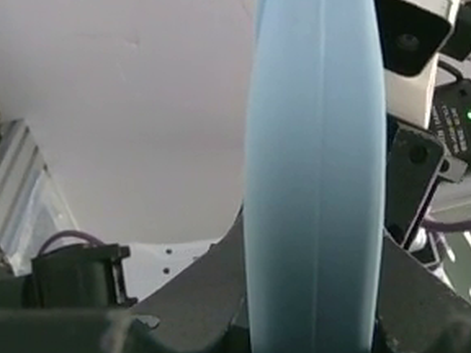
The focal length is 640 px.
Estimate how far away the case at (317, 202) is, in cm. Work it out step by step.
Actual size ≈ 1.5 cm
Edge pixels: (244, 201), (383, 204)
Size in the image = sqrt((383 - 244)^2 + (204 - 201)^2) = 139 px
Depth = focal length * actual size / size in the image = 640 * 1.5 / 139 = 6.9 cm
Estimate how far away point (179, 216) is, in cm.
92.5
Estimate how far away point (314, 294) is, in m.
0.069
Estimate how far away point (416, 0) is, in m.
0.241
